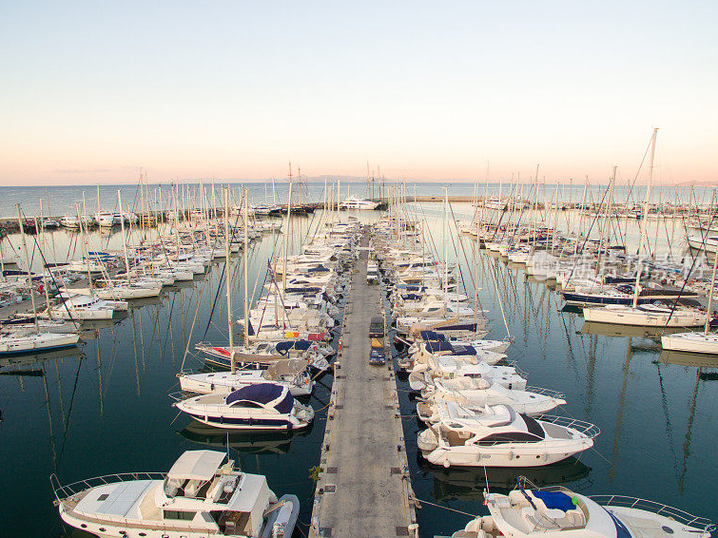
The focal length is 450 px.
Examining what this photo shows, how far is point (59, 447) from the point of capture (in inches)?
916

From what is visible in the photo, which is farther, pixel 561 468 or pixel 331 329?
pixel 331 329

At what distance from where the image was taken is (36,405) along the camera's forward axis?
2740cm

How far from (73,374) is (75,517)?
18.4 m

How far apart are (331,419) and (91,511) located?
1038 cm

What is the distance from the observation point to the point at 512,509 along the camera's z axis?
15215 millimetres

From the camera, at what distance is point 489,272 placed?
63.2 metres

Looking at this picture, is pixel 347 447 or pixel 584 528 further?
pixel 347 447

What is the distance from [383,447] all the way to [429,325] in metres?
16.5

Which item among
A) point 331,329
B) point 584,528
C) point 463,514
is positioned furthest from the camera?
point 331,329

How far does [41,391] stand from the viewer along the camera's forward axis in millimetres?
29187

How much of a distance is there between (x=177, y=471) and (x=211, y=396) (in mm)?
9522

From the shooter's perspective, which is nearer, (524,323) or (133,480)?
(133,480)

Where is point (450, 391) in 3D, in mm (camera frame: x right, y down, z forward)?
(4773, 6397, 23517)

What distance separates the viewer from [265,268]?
6423 centimetres

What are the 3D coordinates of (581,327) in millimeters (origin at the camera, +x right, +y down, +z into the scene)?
(20818, 5490, 41953)

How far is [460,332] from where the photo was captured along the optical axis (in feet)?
114

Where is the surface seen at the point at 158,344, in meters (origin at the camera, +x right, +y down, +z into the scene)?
(-16.49, 6.23, 37.14)

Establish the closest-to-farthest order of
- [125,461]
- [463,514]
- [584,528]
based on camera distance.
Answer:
1. [584,528]
2. [463,514]
3. [125,461]

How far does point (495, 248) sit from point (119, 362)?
201 ft

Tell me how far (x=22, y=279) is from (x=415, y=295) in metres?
43.6

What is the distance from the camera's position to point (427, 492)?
19.7m

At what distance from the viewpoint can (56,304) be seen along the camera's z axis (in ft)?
139
